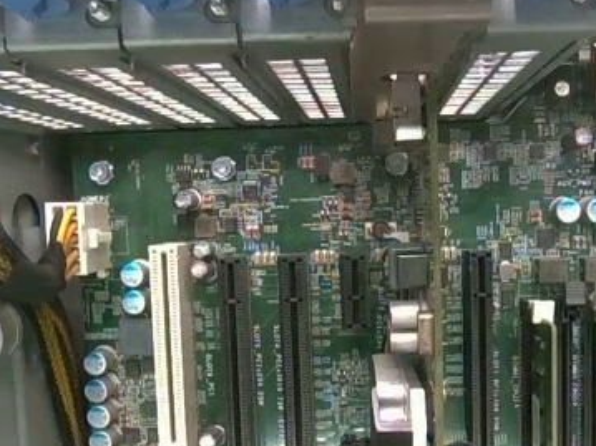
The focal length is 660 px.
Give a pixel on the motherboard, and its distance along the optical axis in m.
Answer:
(273, 206), 0.223 m

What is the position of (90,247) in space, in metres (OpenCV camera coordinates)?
(-0.064, 0.008, 0.211)

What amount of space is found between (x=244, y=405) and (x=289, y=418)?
0.053 feet

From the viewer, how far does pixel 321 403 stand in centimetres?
22.2

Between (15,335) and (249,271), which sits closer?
(15,335)

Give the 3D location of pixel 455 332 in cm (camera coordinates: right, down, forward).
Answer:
(5.3, 3.7, 21.5)

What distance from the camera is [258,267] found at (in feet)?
0.736

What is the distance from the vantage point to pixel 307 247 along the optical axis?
8.75 inches

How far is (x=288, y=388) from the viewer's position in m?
0.221

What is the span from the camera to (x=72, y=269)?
203 millimetres

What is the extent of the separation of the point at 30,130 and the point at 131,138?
0.031 metres

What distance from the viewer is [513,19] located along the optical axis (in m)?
0.108

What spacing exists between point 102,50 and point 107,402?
0.146m

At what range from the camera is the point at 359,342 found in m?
0.220

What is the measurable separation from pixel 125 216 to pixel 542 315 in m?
0.141

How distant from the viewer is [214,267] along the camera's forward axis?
223mm

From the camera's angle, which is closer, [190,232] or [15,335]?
[15,335]
